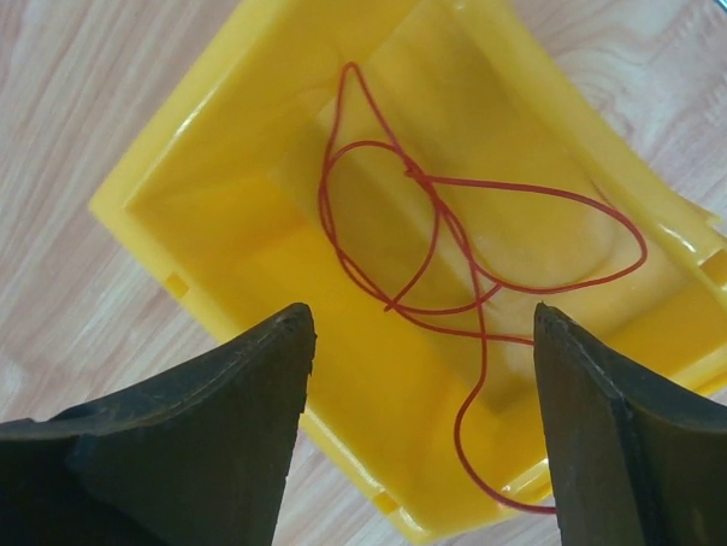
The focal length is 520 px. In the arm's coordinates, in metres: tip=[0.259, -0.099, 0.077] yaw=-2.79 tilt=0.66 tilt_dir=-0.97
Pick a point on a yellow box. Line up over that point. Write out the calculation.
Yellow box: pixel (204, 201)
Spot straight below the gripper: (454, 262)
Gap right in the image ≈ -0.075 m
Gap up in the image ≈ 0.030 m
Image right, in the arm's axes = (cos(yaw), sin(yaw)) = (cos(-2.79), sin(-2.79)) = (-0.939, -0.344)
Image up, in the arm's axes = (-sin(yaw), cos(yaw)) = (0.344, -0.939)
Move = gap right × image right + gap up × image up = -0.075 × (-0.939, -0.344) + 0.030 × (0.344, -0.939) = (0.081, -0.002) m
Target = tip + move = (0.259, -0.099) + (0.081, -0.002) = (0.340, -0.101) m
Distance to move = √(0.081² + (-0.002)²) = 0.081 m
Lined up before the move (within 0.02 m)? 0.081 ≥ 0.02, so no
